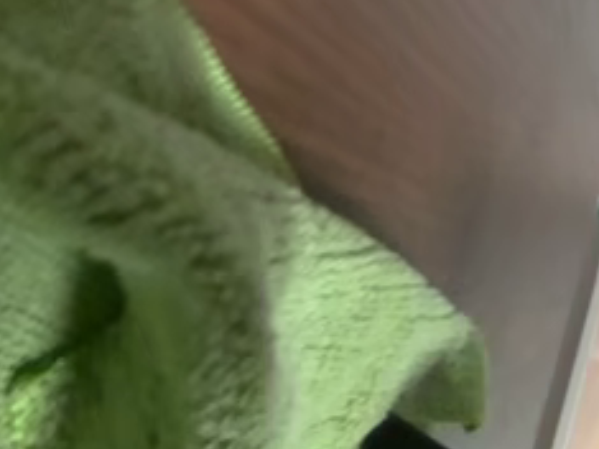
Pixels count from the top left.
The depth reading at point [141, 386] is 10.8 centimetres.
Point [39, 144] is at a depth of 8.2 centimetres.
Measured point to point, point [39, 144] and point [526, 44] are 35.6 centimetres apart.
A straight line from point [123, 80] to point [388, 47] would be 13.3 centimetres long.
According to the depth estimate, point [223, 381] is 9.7 centimetres from the camera.
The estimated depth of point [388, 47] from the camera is 24.2 centimetres.
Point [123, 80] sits 12.3 centimetres from the camera.
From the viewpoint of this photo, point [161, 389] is 10.3 centimetres away.
